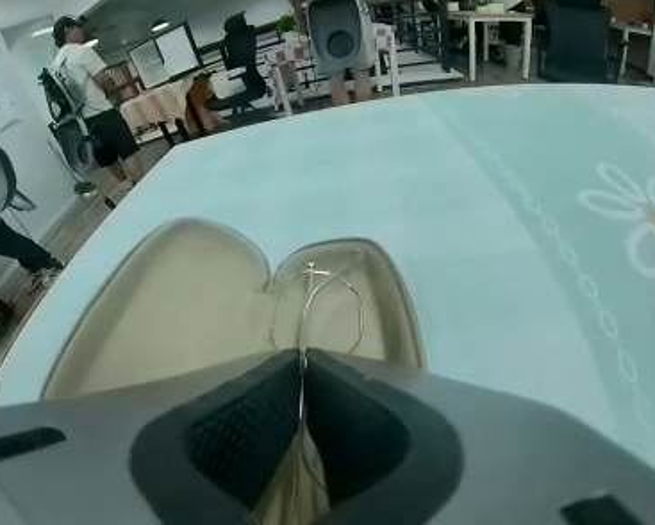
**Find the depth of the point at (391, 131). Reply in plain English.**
Roughly 0.32 m.

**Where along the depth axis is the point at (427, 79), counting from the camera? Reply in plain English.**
2.34 m.

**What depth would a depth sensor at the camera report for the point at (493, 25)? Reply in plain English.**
The camera is 2.54 m from the point at (493, 25).

